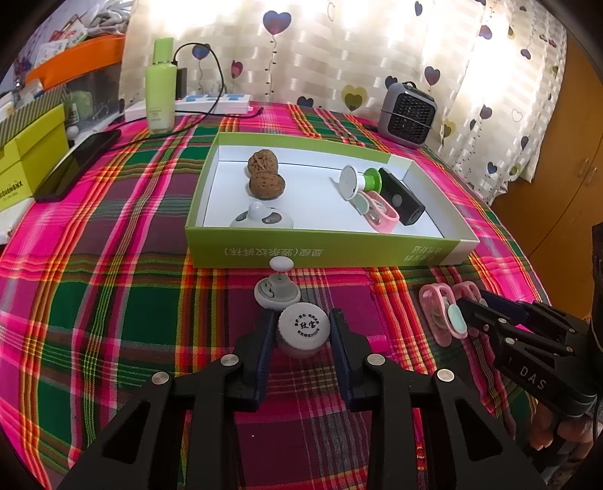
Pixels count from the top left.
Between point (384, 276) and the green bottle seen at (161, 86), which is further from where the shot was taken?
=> My answer is the green bottle seen at (161, 86).
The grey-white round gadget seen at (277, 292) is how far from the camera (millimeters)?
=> 121 millimeters or so.
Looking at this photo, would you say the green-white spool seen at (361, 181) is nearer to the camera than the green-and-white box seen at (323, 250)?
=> No
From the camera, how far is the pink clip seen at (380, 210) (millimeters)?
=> 188 millimeters from the camera.
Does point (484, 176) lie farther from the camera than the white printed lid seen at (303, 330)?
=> Yes
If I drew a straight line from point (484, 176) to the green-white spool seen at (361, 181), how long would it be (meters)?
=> Just about 0.85 meters.
